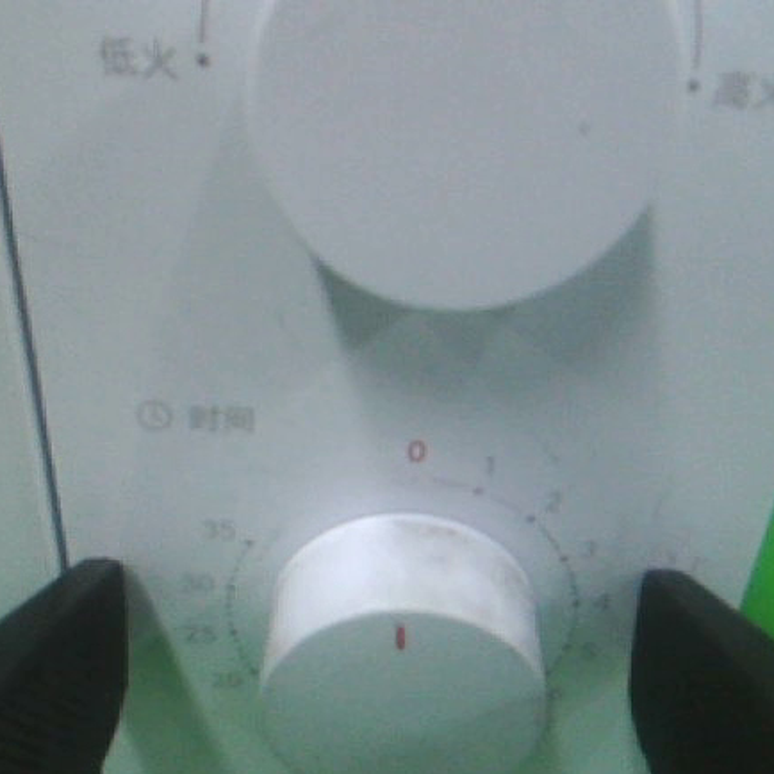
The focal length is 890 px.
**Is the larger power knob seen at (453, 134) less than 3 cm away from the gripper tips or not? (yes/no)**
no

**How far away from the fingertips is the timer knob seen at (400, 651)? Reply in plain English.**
The gap between the jaw tips and the timer knob seen at (400, 651) is about 1.5 cm.

